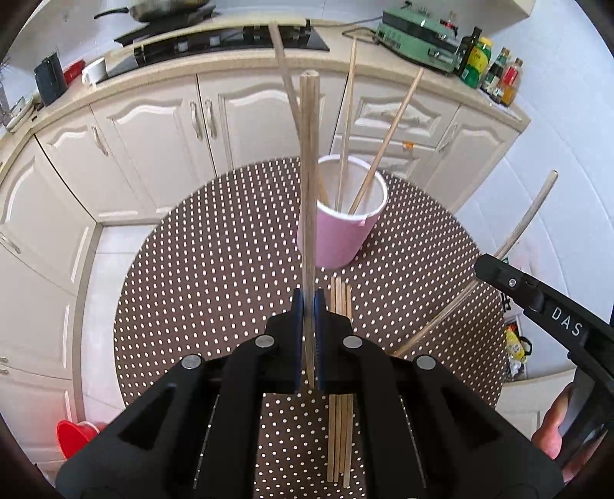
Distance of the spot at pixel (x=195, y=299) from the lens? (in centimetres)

24.7

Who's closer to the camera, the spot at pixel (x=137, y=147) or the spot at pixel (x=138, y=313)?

spot at pixel (x=138, y=313)

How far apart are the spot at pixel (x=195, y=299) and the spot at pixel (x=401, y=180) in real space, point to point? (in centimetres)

36.7

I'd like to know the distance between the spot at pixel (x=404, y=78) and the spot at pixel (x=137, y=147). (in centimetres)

87.0

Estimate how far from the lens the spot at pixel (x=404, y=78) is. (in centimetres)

50.9

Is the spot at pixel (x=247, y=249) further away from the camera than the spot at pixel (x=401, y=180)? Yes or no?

no

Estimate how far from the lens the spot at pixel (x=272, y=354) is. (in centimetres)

7.4

